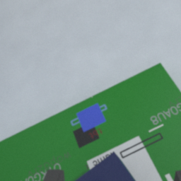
Q1. Between the box at (140, 139) and the point at (54, 13), which is nearer the lens? Format: JSON
A1. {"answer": "box at (140, 139)"}

Q2. Need depth of the point at (18, 64) from the camera. Give it in m. Format: JSON
A2. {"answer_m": 0.347}

Q3. How far apart, point to point, are the point at (151, 56) and the box at (140, 139) (m)? Format: JSON
A3. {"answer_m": 0.116}

Q4. Range to the point at (151, 56) (m)? Format: JSON
A4. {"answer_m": 0.294}

Q5. In terms of depth, which comes first from the camera: the point at (90, 44) or the point at (114, 162)? Format: JSON
A5. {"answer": "point at (114, 162)"}

